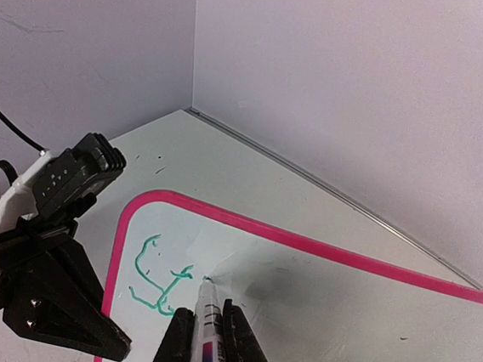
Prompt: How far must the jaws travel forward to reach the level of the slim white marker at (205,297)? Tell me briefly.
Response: 0.4 inches ahead.

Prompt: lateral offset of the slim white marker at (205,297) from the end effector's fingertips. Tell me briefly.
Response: 0.1 inches left or so.

